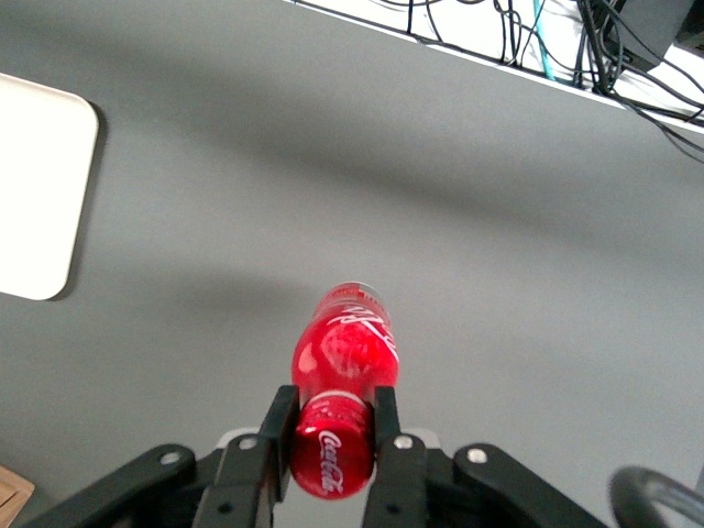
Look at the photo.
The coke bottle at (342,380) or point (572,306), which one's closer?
the coke bottle at (342,380)

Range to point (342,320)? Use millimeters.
199 mm

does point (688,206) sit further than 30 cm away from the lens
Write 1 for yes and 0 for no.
1

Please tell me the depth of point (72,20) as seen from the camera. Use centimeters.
51.4 cm

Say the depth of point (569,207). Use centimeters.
58.4 cm

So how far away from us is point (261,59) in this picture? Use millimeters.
534 mm

